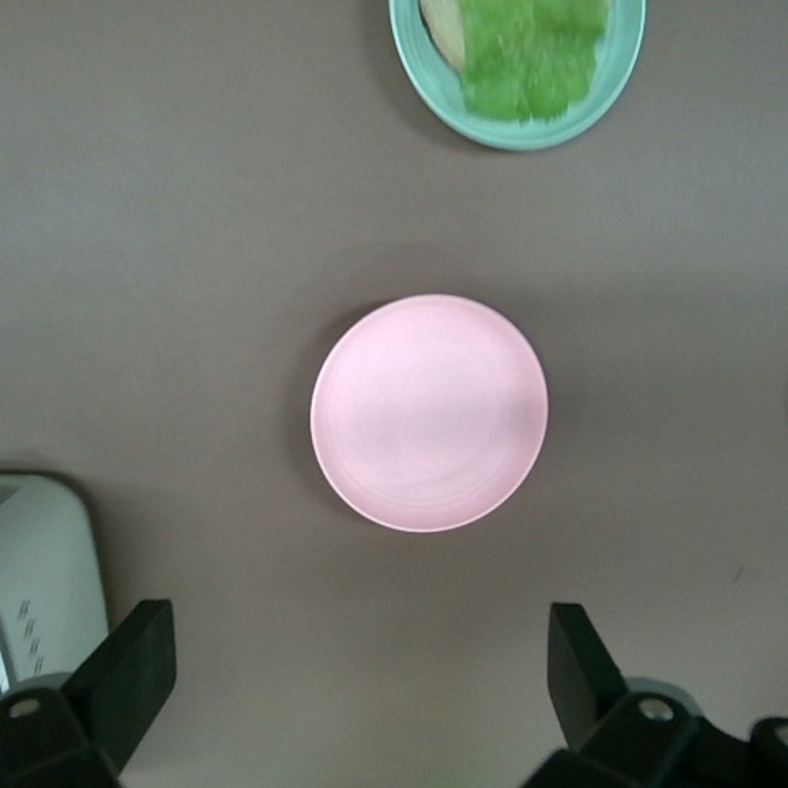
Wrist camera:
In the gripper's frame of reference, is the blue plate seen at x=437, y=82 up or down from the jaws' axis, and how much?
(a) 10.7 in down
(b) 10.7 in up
(b)

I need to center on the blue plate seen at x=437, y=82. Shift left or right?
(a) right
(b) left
(a)

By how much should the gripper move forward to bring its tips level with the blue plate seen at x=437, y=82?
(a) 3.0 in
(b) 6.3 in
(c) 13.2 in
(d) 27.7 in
(c)

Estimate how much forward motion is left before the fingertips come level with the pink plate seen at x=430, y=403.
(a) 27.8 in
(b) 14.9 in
(b)

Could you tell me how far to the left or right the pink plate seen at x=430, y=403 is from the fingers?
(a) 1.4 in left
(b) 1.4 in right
(b)

